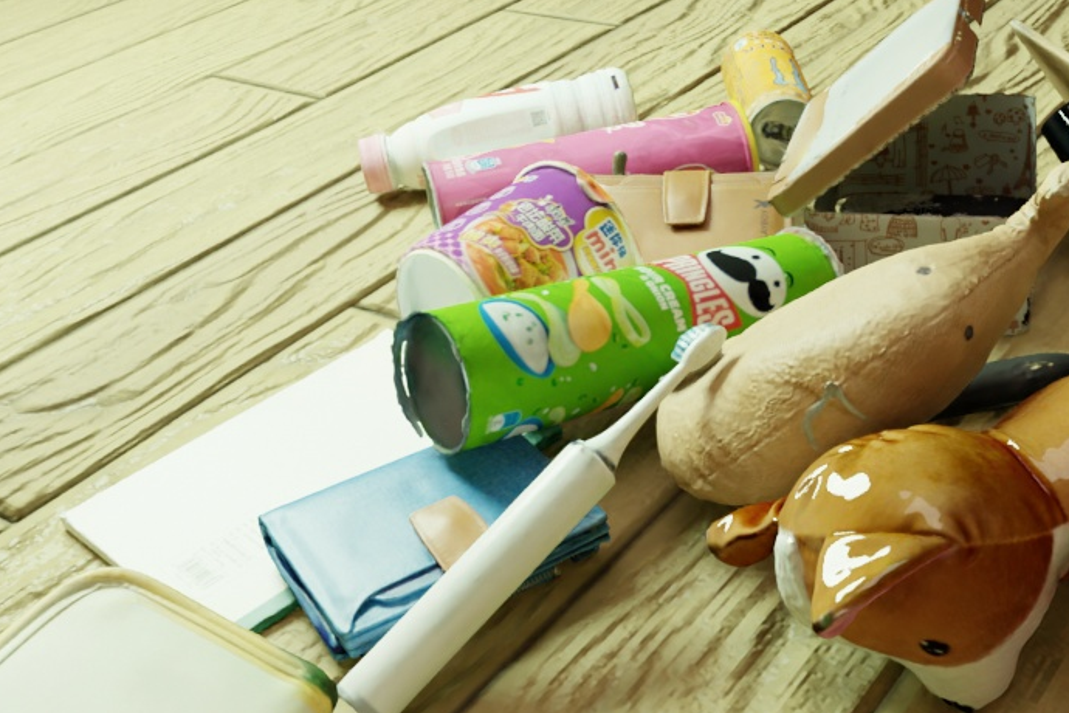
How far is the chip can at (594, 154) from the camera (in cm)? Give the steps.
Edge pixels: (427, 191), (750, 133)
Real span across the line of sight ≈ 21.3 cm
Span in the image = sqrt((750 - 427)^2 + (191 - 133)^2) = 328 px
Focal length ≈ 1420 px
Distance from the camera = focal length * real span / span in the image = 1420 * 21.3 / 328 = 92.2 cm
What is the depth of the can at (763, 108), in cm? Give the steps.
Edge pixels: (728, 45), (780, 164)
Real span across the line of sight ≈ 9.5 cm
Span in the image = sqrt((780 - 728)^2 + (164 - 45)^2) = 130 px
Distance from the camera = focal length * real span / span in the image = 1420 * 9.5 / 130 = 103.8 cm
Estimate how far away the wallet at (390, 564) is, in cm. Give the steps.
Edge pixels: (316, 631), (603, 511)
Real span across the line of sight ≈ 14.1 cm
Span in the image = sqrt((603 - 316)^2 + (631 - 511)^2) = 311 px
Distance from the camera = focal length * real span / span in the image = 1420 * 14.1 / 311 = 64.4 cm
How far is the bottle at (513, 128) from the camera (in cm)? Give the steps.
Edge pixels: (361, 171), (630, 84)
Real span across the line of sight ≈ 20.2 cm
Span in the image = sqrt((630 - 361)^2 + (171 - 84)^2) = 283 px
Distance from the camera = focal length * real span / span in the image = 1420 * 20.2 / 283 = 101.4 cm
